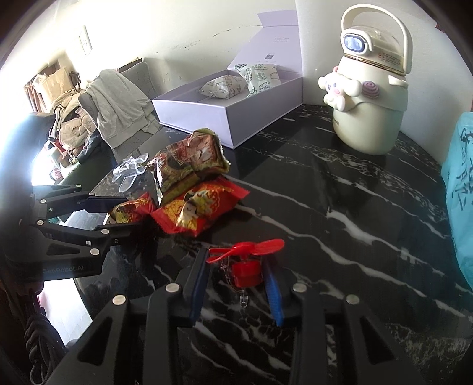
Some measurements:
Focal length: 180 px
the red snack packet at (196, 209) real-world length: 7 centimeters
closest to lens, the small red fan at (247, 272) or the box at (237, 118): The small red fan
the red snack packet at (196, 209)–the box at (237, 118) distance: 13 centimeters
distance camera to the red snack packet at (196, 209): 14 centimeters
